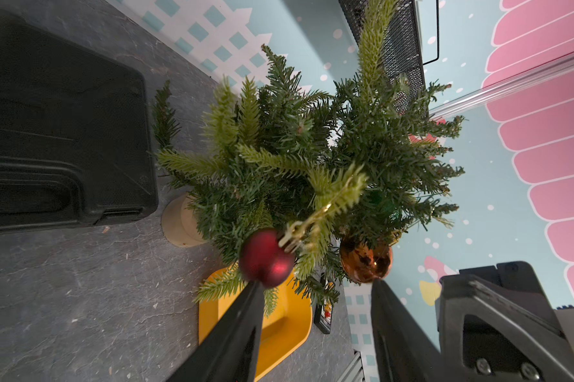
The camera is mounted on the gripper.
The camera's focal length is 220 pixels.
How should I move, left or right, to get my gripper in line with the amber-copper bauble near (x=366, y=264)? For the amber-copper bauble near (x=366, y=264), it's right.
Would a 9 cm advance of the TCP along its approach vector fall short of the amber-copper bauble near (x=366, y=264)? no
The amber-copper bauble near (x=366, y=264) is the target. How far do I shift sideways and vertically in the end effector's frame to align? Go 4.6 cm right and 5.1 cm down.
